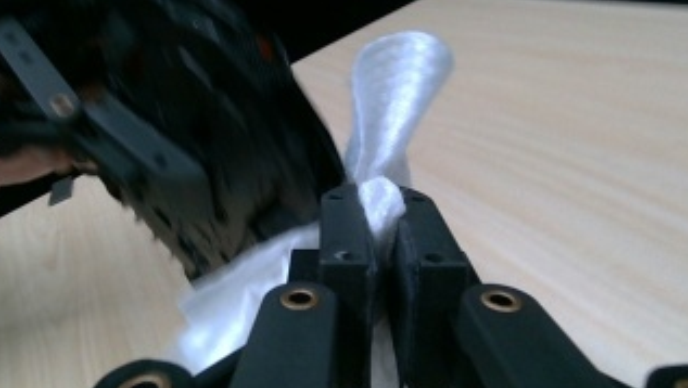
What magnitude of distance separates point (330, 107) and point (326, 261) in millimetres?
373

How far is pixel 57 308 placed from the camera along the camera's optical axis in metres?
0.309

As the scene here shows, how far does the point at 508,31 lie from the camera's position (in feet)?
1.529

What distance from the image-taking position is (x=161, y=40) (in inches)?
6.01

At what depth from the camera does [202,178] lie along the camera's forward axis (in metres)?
0.122

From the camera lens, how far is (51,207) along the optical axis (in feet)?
1.421

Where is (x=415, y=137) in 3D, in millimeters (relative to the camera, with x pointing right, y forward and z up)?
(53, 357, 43)

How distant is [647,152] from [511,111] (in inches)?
3.83

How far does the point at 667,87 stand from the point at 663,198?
0.385 ft

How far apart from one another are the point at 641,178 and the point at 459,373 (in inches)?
9.55

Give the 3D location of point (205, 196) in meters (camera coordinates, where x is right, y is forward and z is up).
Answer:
(-0.038, 0.127, -0.001)

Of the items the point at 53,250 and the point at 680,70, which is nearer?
the point at 680,70

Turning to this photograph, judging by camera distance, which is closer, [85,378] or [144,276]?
[85,378]

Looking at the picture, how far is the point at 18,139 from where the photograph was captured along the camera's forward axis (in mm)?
132

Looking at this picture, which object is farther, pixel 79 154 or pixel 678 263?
pixel 678 263

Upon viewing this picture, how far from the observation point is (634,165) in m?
0.272

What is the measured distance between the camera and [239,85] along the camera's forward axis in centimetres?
14.0
